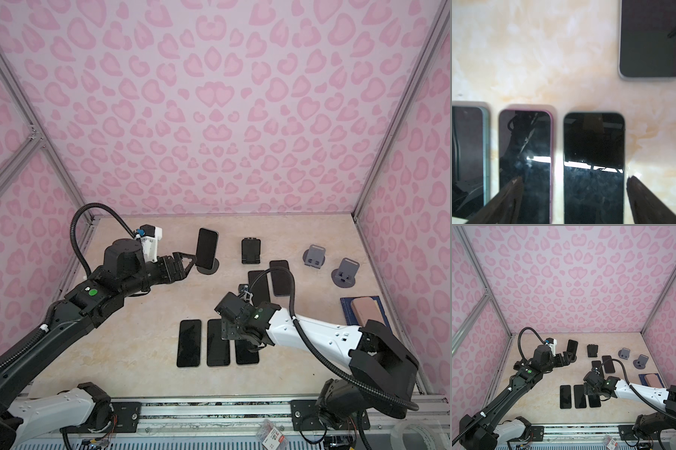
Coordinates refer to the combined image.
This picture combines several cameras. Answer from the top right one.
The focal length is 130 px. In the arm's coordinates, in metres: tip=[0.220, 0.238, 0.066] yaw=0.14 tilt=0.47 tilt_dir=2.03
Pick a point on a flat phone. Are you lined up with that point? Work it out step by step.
Flat phone: pixel (593, 145)
Going straight down, the gripper lands at: (579, 155)
Gap right in the image: about 0.017 m
Gap up in the image: about 0.012 m
Image right, in the arm's axes = (cos(yaw), sin(yaw)) = (cos(0.14), sin(0.14)) = (0.990, 0.140)
Image up, in the arm's axes = (-sin(yaw), cos(yaw)) = (-0.140, 0.990)
Move = gap right * image right + gap up * image up = 0.017 * (0.990, 0.140) + 0.012 * (-0.140, 0.990) = (0.015, 0.014) m
New position = tip + move = (0.220, 0.238) + (0.015, 0.014) = (0.235, 0.252) m
Length of the move = sqrt(0.015^2 + 0.014^2) = 0.021 m
Lined up (within 0.02 m)? 0.021 >= 0.02, so no
